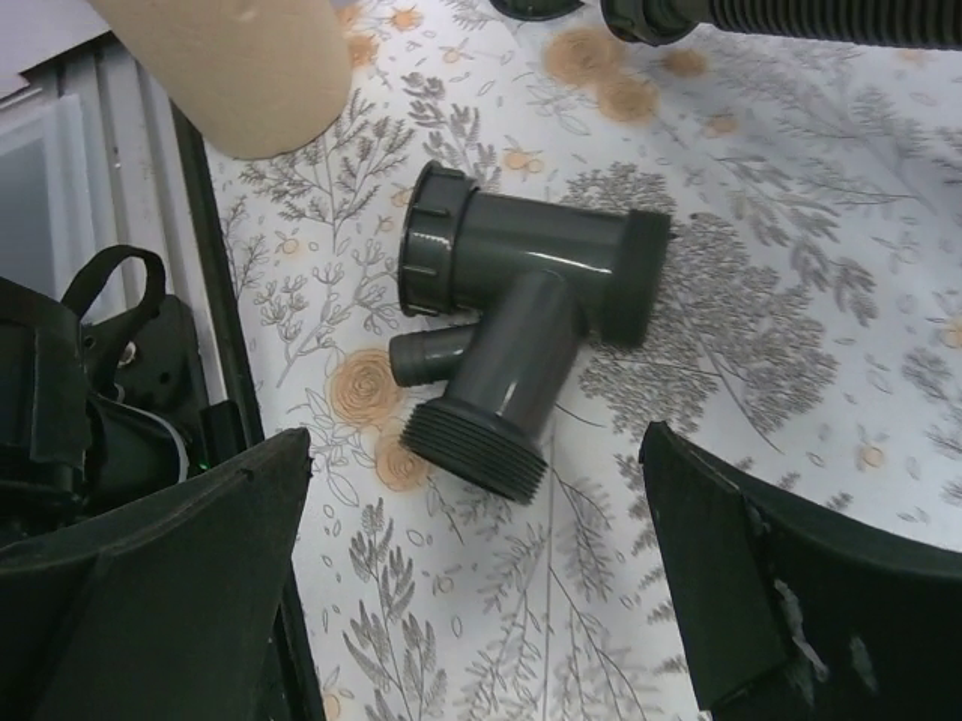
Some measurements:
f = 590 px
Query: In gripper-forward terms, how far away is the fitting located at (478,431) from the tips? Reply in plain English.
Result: Only counting the approach direction, the fitting located at (478,431) is forward of the fingertip plane by 3.7 centimeters.
